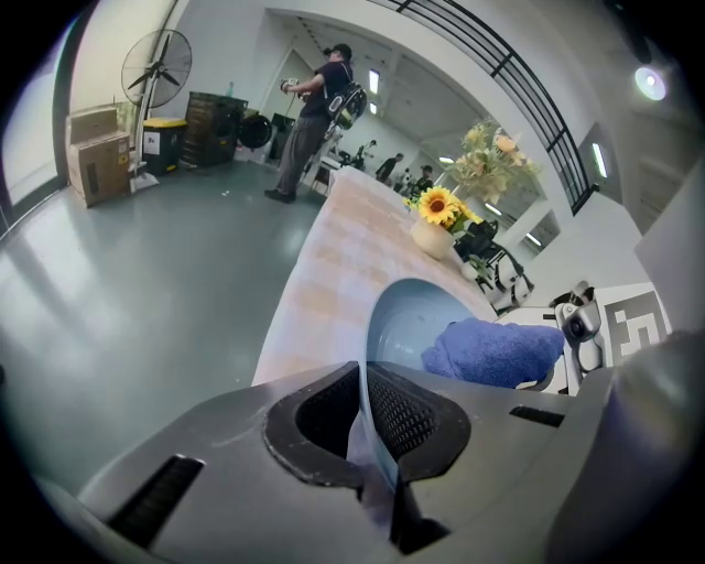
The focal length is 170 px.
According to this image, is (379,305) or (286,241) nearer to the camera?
(379,305)

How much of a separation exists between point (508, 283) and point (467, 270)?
98.80 inches

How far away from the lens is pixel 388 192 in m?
0.78

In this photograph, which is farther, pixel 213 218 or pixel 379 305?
pixel 213 218

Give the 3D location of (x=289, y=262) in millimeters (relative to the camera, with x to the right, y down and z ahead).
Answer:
(-526, -134, 1210)

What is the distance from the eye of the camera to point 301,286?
0.15m

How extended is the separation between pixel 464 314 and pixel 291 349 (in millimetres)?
187

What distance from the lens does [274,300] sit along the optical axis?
0.95 metres

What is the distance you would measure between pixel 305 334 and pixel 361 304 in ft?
0.23

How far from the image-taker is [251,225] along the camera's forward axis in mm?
1219

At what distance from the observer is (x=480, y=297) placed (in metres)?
0.45

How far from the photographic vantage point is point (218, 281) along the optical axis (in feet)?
2.63

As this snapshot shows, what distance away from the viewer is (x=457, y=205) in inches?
13.17

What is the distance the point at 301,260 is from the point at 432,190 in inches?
14.55

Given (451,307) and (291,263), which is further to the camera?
(291,263)

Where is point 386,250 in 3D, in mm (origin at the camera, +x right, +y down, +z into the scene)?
(49, -53, 293)

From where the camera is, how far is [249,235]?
3.750ft

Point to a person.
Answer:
(314, 111)
